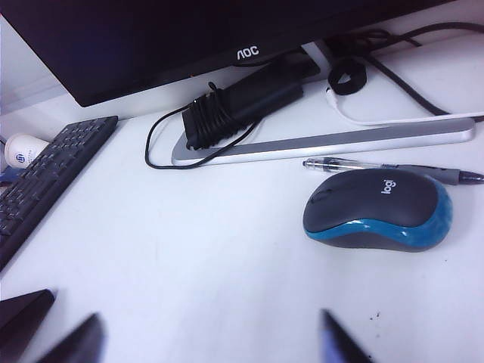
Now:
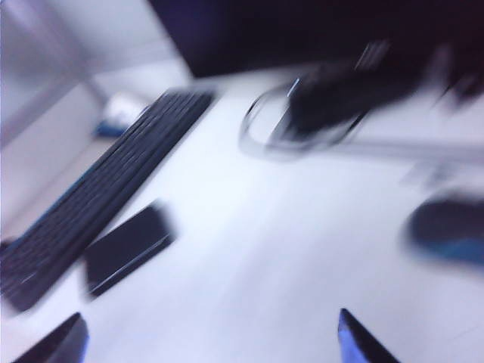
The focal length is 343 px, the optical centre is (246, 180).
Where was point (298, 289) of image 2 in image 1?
[198, 309]
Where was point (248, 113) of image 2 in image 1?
[151, 133]
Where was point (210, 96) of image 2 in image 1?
[114, 122]
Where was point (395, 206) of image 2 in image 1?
[293, 200]
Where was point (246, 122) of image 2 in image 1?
[152, 141]
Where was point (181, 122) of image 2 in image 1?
[81, 151]
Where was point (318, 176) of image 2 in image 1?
[219, 183]
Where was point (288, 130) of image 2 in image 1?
[190, 142]
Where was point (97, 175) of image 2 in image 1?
out of view
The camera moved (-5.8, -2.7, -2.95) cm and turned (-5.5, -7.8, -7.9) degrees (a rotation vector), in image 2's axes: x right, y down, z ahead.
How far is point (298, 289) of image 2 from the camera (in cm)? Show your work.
In image 1: (198, 309)
Lens distortion: small
Corrected for the turn = (198, 309) rotated by (5.5, 7.8, 7.9) degrees = (231, 267)
Disparity in x = 231 - 298 = -67 px
Pixels from centre = 231 - 246 = -15 px
Depth = (focal length · move right - pixels from centre · move ahead) / disparity = (343 · (-5.8) - (-15) · (-2.95)) / (-67) = (-1989.4 - 44.25) / (-67) = -2033.65 / (-67) = 30.4 cm
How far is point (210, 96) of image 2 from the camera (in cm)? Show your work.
In image 1: (114, 122)
Lens distortion: small
Corrected for the turn = (114, 122) rotated by (5.5, 7.8, 7.9) degrees = (174, 76)
Disparity in x = 174 - 210 = -36 px
Pixels from centre = 174 - 246 = -72 px
Depth = (focal length · move right - pixels from centre · move ahead) / disparity = (343 · (-5.8) - (-72) · (-2.95)) / (-36) = (-1989.4 - 212.4) / (-36) = -2201.8 / (-36) = 61.2 cm
